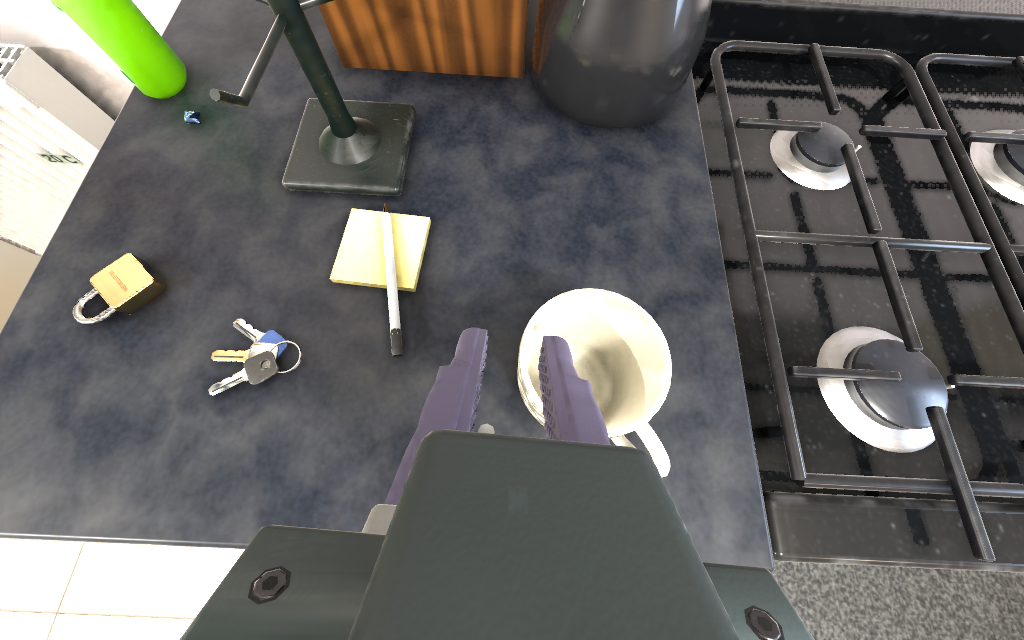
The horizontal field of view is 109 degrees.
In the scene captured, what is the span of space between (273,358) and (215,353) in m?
0.048

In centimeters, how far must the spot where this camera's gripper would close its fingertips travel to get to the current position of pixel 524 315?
14.6

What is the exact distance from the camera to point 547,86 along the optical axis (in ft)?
1.243

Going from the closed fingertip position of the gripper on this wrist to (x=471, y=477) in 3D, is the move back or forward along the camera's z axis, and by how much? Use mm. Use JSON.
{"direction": "back", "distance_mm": 127}

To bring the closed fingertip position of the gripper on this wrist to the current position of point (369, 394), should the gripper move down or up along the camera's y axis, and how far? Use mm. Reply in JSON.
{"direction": "down", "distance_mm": 45}

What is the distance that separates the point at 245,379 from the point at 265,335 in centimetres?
3.7

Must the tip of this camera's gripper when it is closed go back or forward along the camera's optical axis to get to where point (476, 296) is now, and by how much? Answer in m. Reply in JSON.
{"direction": "forward", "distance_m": 0.150}

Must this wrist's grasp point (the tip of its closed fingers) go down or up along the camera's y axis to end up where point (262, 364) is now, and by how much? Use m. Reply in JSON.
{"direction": "down", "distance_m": 0.022}

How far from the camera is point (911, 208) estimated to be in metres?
0.394

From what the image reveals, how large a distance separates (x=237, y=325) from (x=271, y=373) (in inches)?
2.21

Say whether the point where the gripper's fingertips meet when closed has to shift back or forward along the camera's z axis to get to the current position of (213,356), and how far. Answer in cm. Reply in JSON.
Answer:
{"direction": "forward", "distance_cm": 12.1}

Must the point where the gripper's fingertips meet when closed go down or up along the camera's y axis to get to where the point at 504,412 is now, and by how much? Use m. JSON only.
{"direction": "down", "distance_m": 0.059}

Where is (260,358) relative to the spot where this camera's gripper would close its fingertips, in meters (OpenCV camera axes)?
(-0.197, 0.017, 0.119)

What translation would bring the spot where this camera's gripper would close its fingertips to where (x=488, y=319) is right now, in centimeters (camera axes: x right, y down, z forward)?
(-2.1, -1.3, 14.3)

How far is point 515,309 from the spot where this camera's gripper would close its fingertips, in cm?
14.8

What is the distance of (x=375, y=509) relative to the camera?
7.0 centimetres

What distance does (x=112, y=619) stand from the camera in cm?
96.5

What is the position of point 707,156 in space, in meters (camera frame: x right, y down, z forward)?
(0.218, -0.182, 0.410)

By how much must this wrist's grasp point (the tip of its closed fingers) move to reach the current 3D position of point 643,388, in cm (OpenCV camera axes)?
(8.2, 3.0, 6.4)

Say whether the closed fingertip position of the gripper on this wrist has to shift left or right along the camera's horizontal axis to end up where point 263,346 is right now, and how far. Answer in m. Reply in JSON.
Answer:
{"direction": "left", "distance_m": 0.198}
